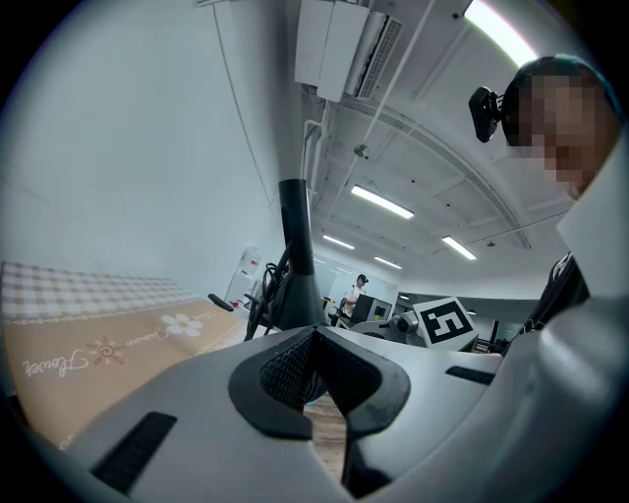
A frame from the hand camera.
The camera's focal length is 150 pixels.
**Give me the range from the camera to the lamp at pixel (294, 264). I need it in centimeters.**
23.9 cm

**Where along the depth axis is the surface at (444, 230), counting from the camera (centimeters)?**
329.7 cm

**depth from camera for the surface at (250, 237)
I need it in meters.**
2.275 m

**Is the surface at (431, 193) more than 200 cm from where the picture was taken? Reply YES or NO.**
YES

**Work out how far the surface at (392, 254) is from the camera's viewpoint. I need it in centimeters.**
580.9 cm

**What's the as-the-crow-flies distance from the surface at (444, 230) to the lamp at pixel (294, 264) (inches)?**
189.4 in

